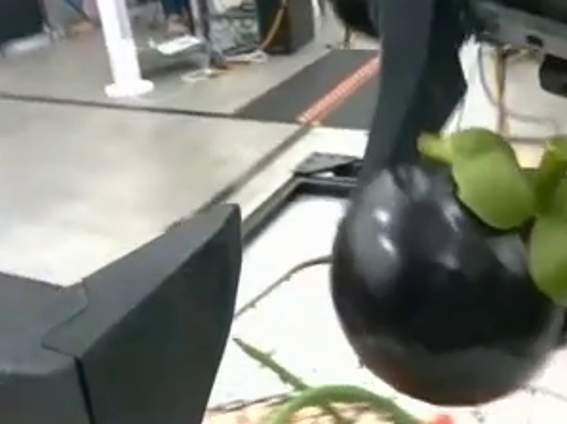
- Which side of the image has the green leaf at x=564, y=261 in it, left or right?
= right
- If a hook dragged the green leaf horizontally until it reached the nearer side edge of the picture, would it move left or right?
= right
